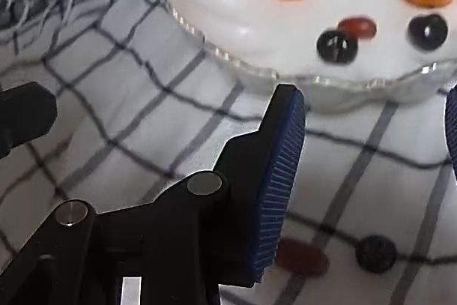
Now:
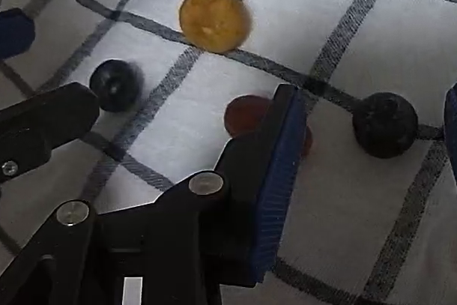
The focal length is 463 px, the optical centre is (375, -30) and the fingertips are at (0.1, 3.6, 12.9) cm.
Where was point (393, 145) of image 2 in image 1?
[382, 265]
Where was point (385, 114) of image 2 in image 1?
[375, 247]
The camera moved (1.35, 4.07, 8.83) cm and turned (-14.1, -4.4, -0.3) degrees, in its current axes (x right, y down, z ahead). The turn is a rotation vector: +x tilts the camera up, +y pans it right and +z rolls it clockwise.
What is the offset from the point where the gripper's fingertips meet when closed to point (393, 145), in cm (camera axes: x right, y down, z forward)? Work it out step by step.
Match in image 1: (382, 265)
Lens distortion: significant, but it mostly cancels in the depth
With the camera's turn undone = (382, 265) rotated by (14.1, 4.4, 0.3) degrees = (414, 125)
Disparity in x = 414 - 393 = 21 px
Pixels from centre = 414 - 375 = 39 px
Depth = (focal length * move right - pixels from centre * move ahead) / disparity = (463 * 1.35 - 39 * 8.83) / 21 = (625.05 - 344.37) / 21 = 280.68 / 21 = 13.4 cm
Right of the camera ~ 0.6 cm
Down from the camera ~ 5.3 cm
Offset = (right, down, depth) - fingertips = (0.6, 5.3, 13.4) - (0.1, 3.6, 12.9) = (0.5, 1.7, 0.5) cm
Between the fingers? maybe
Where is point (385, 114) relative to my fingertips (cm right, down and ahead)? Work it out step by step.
Match in image 1: (375, 247)
Lens distortion: significant, but it mostly cancels in the depth
With the camera's turn undone = (375, 247) rotated by (14.1, 4.4, 0.3) degrees = (408, 110)
Disparity in x = 408 - 385 = 23 px
Pixels from centre = 408 - 375 = 33 px
Depth = (focal length * move right - pixels from centre * move ahead) / disparity = (463 * 1.35 - 33 * 8.83) / 23 = (625.05 - 291.39) / 23 = 333.66 / 23 = 14.5 cm
Right of the camera = (x - centre x) * depth / focal length = (385 - 375) * 14.5 / 463 = 0.3 cm
Down from the camera = (y - centre y) * depth / focal length = (114 - (-30)) * 14.5 / 463 = 4.5 cm
Offset = (right, down, depth) - fingertips = (0.3, 4.5, 14.5) - (0.1, 3.6, 12.9) = (0.2, 0.9, 1.6) cm
Between the fingers? maybe
